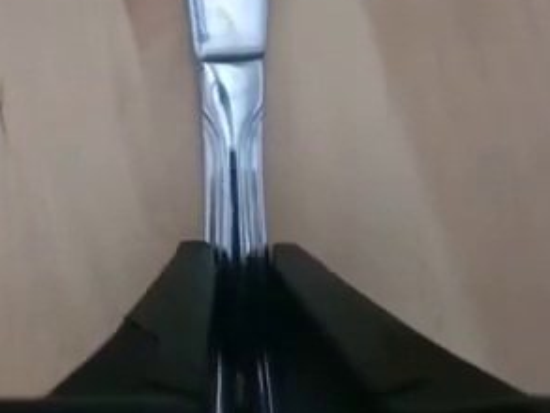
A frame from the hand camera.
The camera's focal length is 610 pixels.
(1) If you measured straight from point (460, 115) to point (62, 280) with a ruler, what would you get? (in cm)
Solution: About 6.4 centimeters.
(2) What's the camera depth reading for point (233, 316)? (in cm)
Solution: Looks like 9.4 centimeters.
(3) Depth estimate for point (517, 275), please. (in cm)
Solution: I'd estimate 9.6 centimeters.
(4) Estimate depth: point (460, 115). (in cm)
Solution: Depth: 9.4 centimeters.
(5) Nearer to camera: point (344, 370), or point (62, 280)?
Solution: The nearer one is point (344, 370).
(6) Please compute the straight-line distance between point (233, 316) and point (406, 49). (in cm)
Solution: About 4.8 centimeters, straight-line.
